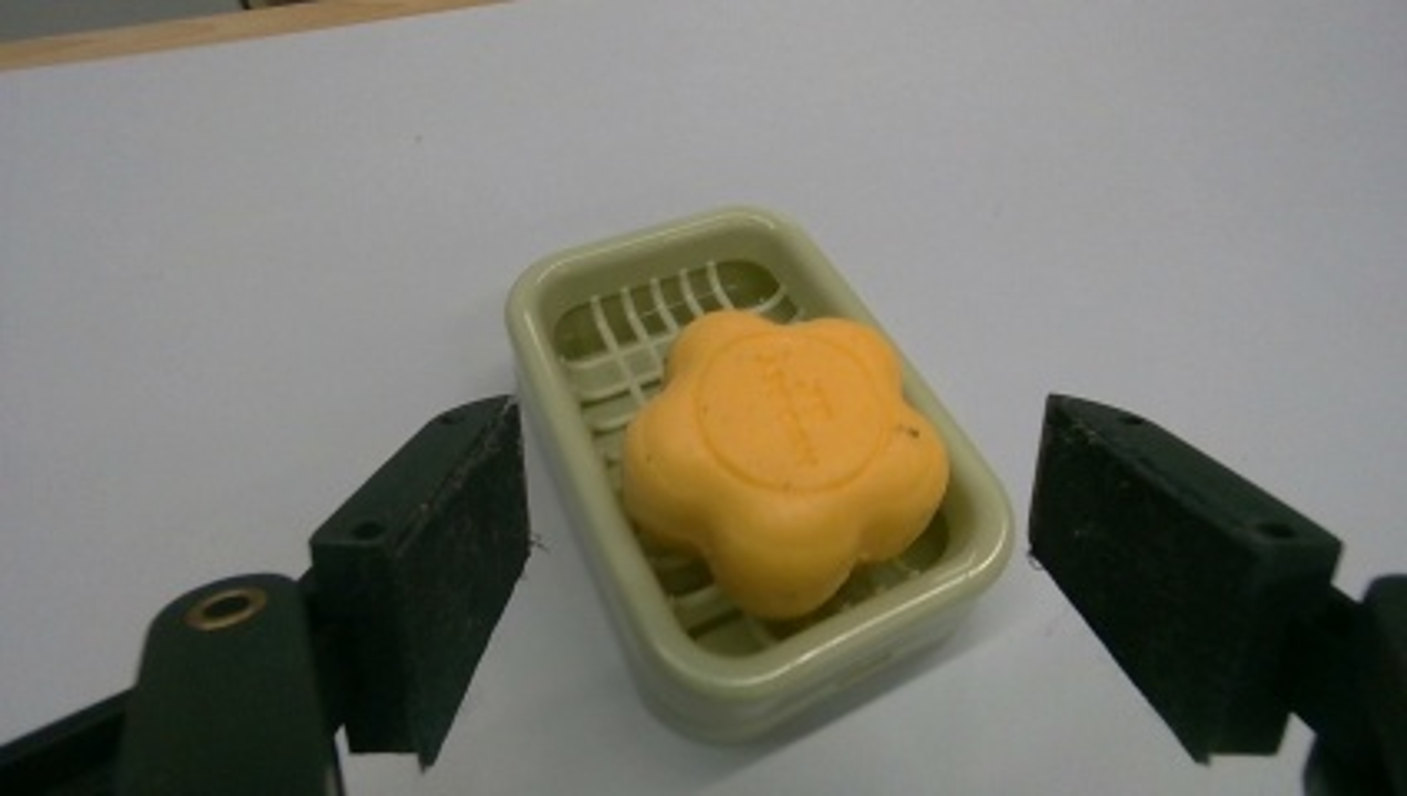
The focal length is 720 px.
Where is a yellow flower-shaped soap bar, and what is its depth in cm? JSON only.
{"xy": [784, 475], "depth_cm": 13.2}
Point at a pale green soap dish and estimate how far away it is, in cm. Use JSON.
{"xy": [735, 671], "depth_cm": 13.0}
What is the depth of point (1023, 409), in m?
0.21
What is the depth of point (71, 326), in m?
0.21
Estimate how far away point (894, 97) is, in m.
0.30
